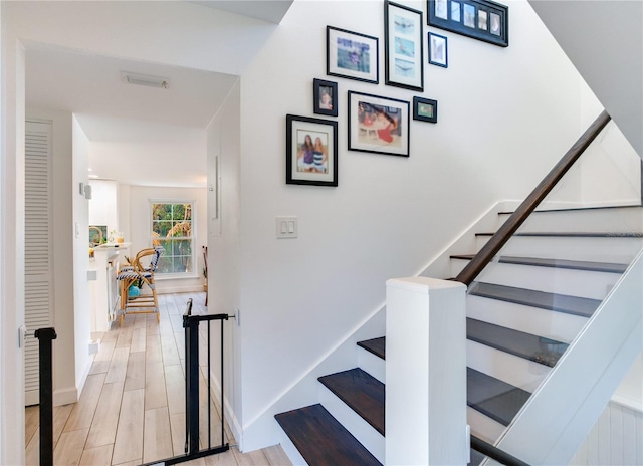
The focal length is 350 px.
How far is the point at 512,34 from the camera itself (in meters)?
2.82

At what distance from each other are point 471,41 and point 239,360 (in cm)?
281

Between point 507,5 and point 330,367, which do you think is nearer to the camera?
point 330,367

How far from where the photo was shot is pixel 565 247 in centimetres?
149

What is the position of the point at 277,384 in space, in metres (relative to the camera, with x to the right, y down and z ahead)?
(-0.26, 0.89, 2.04)

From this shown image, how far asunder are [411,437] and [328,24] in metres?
2.21

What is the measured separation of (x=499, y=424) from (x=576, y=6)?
4.32ft

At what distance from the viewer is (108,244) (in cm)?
471

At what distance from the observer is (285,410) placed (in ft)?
6.72

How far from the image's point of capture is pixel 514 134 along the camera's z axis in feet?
9.36

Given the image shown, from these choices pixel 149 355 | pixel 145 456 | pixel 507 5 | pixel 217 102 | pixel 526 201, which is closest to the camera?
pixel 526 201

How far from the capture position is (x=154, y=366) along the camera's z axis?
322 centimetres

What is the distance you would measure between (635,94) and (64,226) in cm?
318

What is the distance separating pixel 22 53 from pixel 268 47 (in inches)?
46.5

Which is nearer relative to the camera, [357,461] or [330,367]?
[357,461]

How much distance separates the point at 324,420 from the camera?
1968 millimetres

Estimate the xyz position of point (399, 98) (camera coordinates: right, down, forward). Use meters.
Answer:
(0.53, -0.91, 2.36)

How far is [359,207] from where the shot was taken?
225 cm

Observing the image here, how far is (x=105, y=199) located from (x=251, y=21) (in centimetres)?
560

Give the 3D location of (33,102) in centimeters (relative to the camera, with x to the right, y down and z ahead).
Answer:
(-193, -87, 232)

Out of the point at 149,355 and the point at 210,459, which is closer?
the point at 210,459

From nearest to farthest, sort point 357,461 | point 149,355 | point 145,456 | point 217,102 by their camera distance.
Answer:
point 357,461
point 145,456
point 217,102
point 149,355

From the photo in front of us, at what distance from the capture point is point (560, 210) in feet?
4.84
